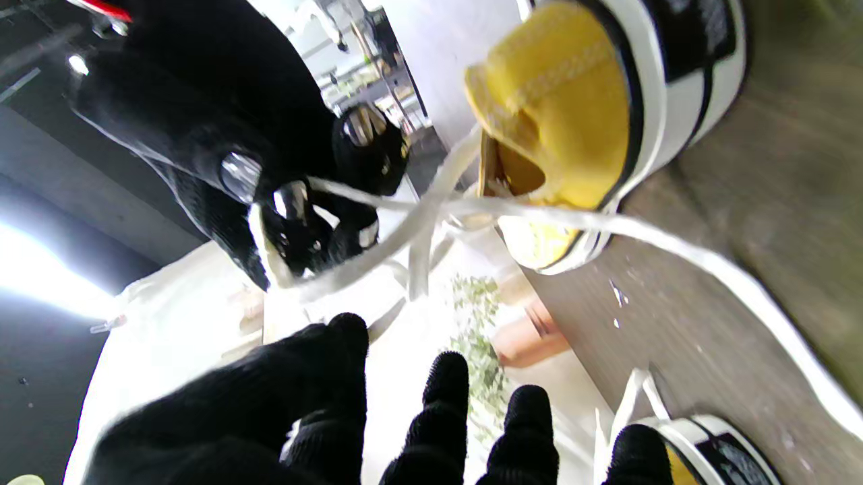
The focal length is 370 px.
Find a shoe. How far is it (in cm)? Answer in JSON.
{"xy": [603, 86], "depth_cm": 8.9}
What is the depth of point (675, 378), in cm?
22.7
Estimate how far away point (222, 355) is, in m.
0.770
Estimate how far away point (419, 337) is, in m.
0.650
